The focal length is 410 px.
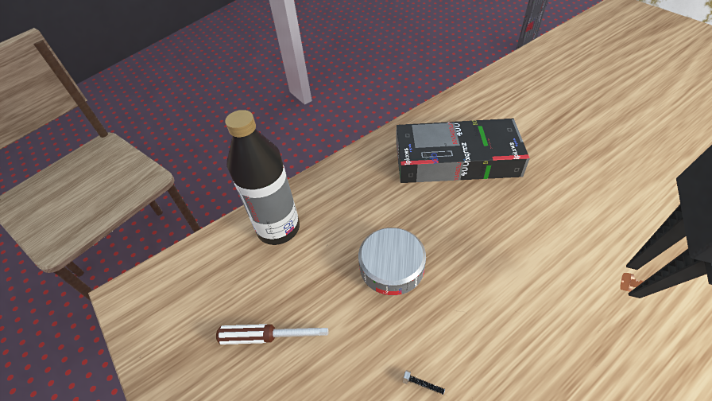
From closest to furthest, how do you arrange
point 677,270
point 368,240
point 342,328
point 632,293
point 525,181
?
1. point 677,270
2. point 632,293
3. point 342,328
4. point 368,240
5. point 525,181

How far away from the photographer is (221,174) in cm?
195.1

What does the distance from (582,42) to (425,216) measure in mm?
573

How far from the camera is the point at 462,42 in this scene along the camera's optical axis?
256.4cm

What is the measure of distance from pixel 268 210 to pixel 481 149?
32.4cm

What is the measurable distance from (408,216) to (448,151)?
11.8 centimetres

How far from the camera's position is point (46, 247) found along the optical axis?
3.799 feet

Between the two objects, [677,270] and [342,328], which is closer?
[677,270]

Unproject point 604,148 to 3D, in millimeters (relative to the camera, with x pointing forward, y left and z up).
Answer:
(648, -397, 83)

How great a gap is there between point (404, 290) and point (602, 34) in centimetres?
74.6

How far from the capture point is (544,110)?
0.71 m

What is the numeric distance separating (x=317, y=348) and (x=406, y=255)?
0.15 metres

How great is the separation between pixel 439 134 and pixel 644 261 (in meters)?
0.32

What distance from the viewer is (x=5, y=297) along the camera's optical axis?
159.5cm

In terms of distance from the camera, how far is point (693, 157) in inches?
24.57

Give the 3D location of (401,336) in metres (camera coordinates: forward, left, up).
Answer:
(0.475, -0.054, -0.160)

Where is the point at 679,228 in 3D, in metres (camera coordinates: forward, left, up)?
(0.350, -0.279, -0.024)

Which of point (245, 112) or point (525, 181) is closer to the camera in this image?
point (245, 112)

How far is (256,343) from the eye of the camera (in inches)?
18.52

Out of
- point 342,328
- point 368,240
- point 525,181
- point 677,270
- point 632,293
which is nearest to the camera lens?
point 677,270

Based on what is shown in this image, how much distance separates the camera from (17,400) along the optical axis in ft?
4.40

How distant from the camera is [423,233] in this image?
0.57 meters

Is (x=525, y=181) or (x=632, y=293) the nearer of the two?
(x=632, y=293)
